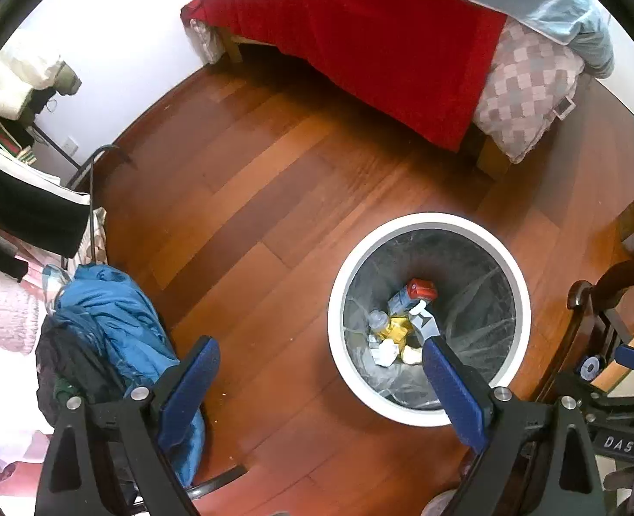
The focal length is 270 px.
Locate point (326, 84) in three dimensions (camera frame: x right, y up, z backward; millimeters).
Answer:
(36, 673, -879)

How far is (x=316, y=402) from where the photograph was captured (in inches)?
19.45

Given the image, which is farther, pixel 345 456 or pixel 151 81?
pixel 151 81

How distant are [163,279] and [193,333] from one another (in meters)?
0.20

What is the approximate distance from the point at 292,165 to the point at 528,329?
2.279 ft

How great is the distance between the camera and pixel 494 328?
11.55 inches

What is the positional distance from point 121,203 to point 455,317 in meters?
1.19

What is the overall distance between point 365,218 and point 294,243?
18.3 cm

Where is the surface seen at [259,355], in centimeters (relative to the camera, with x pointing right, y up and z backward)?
(-12.7, -21.5, -55.3)

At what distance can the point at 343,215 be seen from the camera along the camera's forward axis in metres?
0.65

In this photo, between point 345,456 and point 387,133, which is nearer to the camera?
point 345,456

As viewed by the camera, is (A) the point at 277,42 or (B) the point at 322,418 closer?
(B) the point at 322,418

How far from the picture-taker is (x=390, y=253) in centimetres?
34.6

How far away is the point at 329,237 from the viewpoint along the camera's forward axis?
632 mm

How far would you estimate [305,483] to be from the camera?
0.42 m

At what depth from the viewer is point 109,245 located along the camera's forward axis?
78.8cm

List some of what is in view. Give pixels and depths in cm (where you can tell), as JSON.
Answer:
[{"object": "red-topped carton", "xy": [421, 290], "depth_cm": 41.9}, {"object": "checked pillow", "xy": [529, 85]}, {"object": "red cover", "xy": [360, 46], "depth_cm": 51.1}, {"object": "blue jacket", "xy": [117, 315], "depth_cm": 42.8}, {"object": "small plastic bottle", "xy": [378, 318], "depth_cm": 49.1}, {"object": "white round trash bin", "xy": [339, 289], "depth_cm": 29.6}]

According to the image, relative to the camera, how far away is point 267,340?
1.850ft
